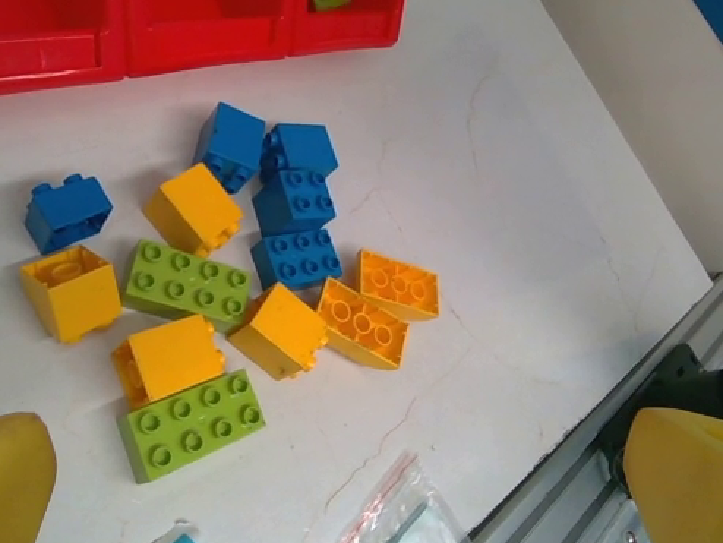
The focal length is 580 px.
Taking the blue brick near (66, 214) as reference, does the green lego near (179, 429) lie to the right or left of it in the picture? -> Right
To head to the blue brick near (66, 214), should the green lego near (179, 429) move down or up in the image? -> Up
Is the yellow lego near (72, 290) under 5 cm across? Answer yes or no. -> Yes
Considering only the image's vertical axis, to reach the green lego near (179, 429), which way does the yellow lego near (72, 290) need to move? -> Down
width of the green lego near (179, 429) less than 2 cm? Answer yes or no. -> No
